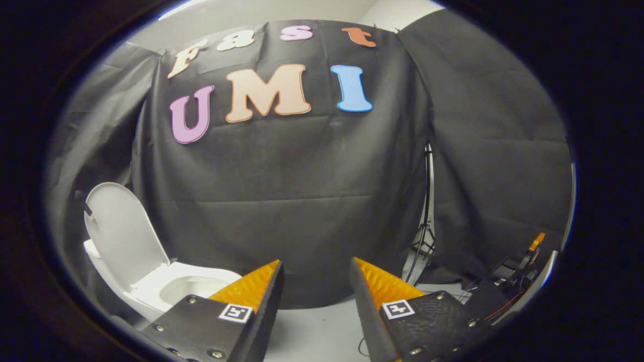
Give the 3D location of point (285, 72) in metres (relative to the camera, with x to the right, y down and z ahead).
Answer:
(-0.160, -0.578, 0.674)

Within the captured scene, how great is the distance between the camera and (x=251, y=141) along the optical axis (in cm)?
70.3

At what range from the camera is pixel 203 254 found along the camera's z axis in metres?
0.72

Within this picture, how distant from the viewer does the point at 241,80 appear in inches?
25.60

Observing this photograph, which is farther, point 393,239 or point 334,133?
point 393,239

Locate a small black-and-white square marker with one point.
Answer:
(236, 312)

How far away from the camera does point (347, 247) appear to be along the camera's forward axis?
0.75 m

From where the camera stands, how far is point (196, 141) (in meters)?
0.69

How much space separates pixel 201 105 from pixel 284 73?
432mm

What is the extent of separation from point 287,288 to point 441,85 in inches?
55.03

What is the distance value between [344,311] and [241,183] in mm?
893

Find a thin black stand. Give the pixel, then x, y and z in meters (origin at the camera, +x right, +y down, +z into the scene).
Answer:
(425, 219), at (0.522, 0.211, 0.782)

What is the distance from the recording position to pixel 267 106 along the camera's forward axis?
68.2 cm

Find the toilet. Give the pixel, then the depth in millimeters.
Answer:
[181, 288], 399 millimeters

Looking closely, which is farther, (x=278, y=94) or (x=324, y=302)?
(x=324, y=302)

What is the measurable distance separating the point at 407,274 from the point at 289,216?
79.3 centimetres

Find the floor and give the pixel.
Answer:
(317, 335)

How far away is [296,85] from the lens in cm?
68.8

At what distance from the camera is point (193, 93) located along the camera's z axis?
643 millimetres

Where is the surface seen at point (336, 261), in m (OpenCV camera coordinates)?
(0.071, 0.423, 0.748)
